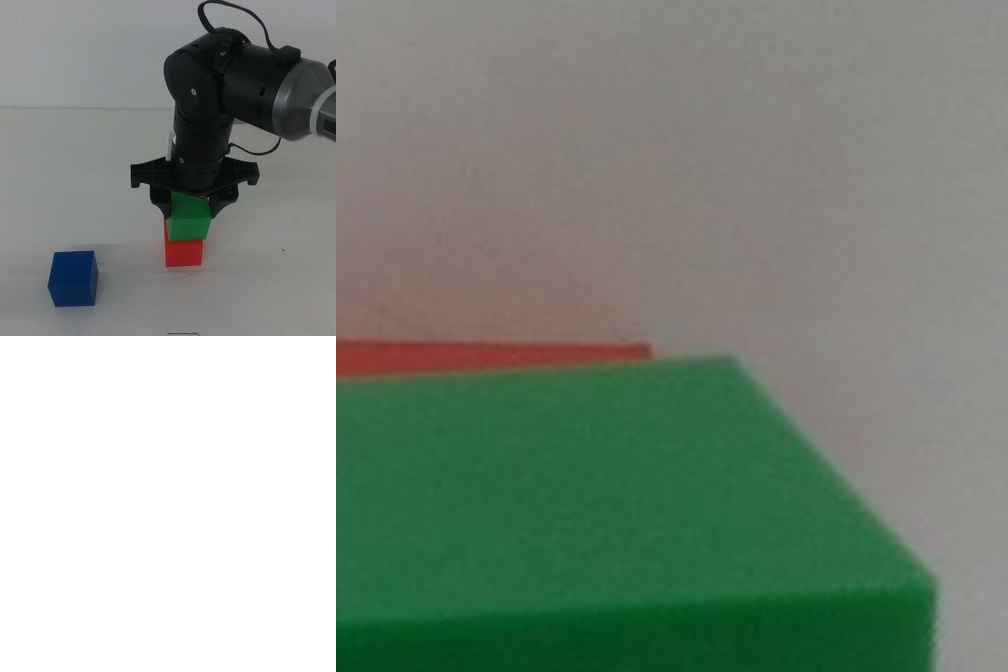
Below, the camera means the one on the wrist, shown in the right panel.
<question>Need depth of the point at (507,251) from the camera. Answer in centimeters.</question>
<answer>About 20 cm</answer>
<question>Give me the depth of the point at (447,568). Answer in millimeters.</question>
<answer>About 104 mm</answer>
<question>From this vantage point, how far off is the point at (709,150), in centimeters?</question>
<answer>About 20 cm</answer>
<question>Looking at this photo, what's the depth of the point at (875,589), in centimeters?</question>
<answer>About 10 cm</answer>
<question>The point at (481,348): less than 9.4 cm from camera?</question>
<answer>No</answer>
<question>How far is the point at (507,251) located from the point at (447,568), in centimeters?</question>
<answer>About 10 cm</answer>
